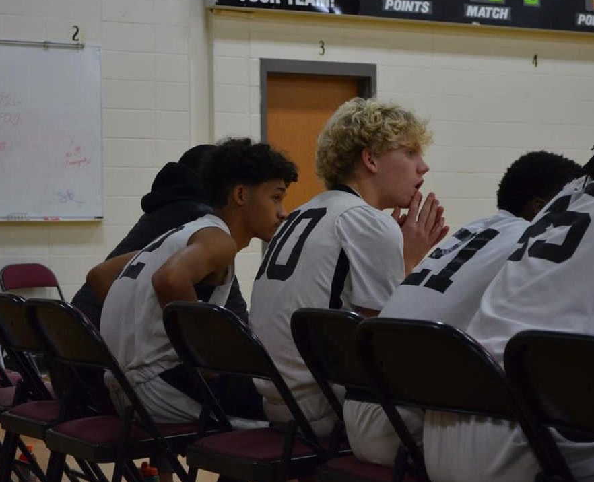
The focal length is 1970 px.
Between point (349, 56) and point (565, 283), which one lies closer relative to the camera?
point (565, 283)

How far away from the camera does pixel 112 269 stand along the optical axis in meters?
6.13

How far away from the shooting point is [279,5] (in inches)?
510

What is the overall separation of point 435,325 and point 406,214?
254 cm

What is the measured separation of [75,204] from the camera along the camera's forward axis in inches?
489

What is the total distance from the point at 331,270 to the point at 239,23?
8.53 metres

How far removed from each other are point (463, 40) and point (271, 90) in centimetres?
170

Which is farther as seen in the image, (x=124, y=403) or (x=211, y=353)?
(x=124, y=403)

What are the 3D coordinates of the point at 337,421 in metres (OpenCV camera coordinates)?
(0.09, 0.39, 4.19)

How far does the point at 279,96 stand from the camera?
13.5 m

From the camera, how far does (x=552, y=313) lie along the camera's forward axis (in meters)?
2.90

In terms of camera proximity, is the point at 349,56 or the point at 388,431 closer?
the point at 388,431

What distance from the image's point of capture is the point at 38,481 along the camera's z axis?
26.3 feet

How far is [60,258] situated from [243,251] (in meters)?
1.26

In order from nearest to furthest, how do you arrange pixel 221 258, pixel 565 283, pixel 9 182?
pixel 565 283 → pixel 221 258 → pixel 9 182

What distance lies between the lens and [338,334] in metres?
3.73

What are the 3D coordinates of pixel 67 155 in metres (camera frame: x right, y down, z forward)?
(-1.45, -0.54, 12.38)

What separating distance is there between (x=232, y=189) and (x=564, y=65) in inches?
379

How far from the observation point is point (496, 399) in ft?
9.84

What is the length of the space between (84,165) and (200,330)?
8.17 meters

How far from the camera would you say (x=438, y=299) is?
3.56 meters

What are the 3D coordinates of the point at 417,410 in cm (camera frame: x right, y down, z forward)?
(22, 31, 363)

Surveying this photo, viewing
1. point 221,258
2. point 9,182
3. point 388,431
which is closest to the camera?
point 388,431
